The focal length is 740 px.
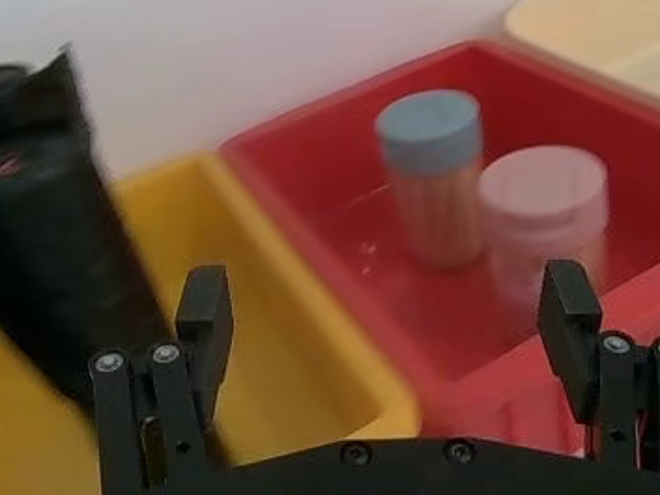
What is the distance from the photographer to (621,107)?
1.035ft

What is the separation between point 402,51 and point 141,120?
0.153 m

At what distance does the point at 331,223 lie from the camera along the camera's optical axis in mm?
401

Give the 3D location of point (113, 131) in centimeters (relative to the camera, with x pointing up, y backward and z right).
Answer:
(5.9, -37.9, -11.0)

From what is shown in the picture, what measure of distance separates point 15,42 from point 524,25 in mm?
272

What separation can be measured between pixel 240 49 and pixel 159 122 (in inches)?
2.22

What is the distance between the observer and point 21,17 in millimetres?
336

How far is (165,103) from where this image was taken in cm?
38.2

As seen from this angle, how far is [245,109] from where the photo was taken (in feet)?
1.314

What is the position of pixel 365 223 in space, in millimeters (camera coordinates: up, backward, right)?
(13, -395, 20)

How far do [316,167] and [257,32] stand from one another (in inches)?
3.02

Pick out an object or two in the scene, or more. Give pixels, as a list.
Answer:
- bag (43, 247)

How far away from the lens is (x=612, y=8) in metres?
0.442

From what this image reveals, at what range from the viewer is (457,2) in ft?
1.380

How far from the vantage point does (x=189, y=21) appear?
14.38 inches
